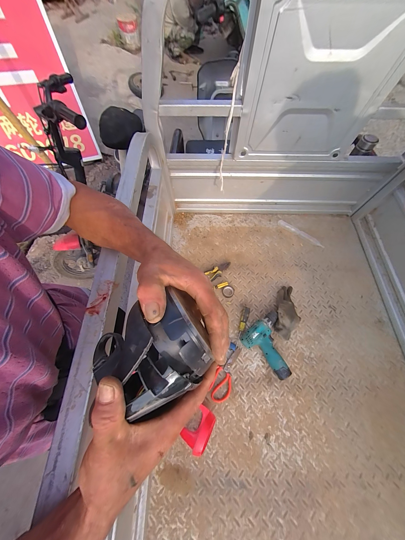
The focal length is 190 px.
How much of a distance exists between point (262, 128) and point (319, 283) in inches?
25.79

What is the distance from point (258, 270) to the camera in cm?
85.1

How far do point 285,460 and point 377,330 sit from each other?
59.1 cm

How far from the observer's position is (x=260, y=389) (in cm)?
65.3

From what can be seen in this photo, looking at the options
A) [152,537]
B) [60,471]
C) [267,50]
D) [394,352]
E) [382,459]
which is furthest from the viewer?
[394,352]

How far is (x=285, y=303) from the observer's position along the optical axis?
745mm

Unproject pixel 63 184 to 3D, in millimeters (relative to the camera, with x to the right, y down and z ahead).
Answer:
(-220, -136, 296)

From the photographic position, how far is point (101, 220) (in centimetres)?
30.0

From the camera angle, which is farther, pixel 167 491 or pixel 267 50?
pixel 167 491

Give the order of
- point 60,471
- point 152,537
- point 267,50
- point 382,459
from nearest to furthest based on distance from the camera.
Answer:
point 60,471 → point 267,50 → point 152,537 → point 382,459

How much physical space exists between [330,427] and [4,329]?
885 mm

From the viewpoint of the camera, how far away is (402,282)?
773 millimetres

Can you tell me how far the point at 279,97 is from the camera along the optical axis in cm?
54.3

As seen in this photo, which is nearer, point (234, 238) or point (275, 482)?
point (275, 482)

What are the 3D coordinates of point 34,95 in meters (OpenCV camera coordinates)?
(-1.466, -1.521, 1.631)

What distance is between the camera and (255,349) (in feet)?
2.322

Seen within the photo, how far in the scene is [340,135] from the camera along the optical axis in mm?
643

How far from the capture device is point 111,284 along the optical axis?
1.111ft

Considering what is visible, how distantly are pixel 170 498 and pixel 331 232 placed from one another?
122.7 cm

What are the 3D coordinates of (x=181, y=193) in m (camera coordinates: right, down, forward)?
(-0.100, -0.370, 0.908)

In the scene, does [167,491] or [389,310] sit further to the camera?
[389,310]

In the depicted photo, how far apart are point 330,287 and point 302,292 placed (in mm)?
132

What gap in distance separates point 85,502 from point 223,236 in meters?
0.877
